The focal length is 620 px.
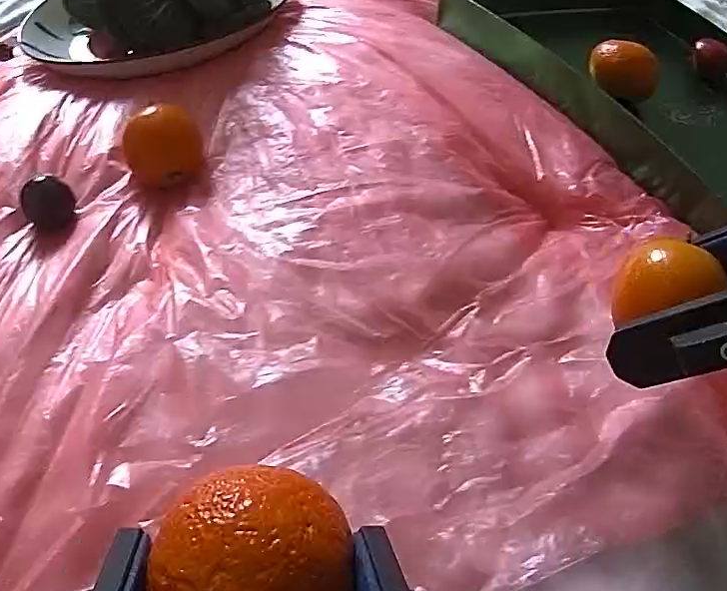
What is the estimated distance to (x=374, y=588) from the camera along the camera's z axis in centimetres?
9.3

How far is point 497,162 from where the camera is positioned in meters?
0.285

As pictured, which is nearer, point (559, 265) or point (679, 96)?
point (559, 265)

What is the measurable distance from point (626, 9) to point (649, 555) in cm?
46.6

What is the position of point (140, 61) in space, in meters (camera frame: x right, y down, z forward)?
(-0.123, -0.142, 0.325)

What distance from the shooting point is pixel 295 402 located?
7.57 inches

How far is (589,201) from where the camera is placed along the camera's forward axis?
27.4 centimetres

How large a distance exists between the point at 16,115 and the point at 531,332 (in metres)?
0.298

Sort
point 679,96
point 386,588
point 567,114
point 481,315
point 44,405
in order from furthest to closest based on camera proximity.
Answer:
point 679,96
point 567,114
point 481,315
point 44,405
point 386,588

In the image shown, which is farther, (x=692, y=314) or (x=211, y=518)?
(x=692, y=314)

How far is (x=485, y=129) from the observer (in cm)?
29.4

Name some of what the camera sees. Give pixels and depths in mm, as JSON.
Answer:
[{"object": "tray", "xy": [692, 113], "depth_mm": 359}]

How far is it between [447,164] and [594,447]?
0.471ft

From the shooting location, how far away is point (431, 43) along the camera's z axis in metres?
0.347

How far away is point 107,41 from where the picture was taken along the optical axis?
34.5 centimetres

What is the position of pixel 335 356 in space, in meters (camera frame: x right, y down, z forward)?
(-0.010, 0.021, 0.206)

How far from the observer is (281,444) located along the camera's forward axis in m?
0.181
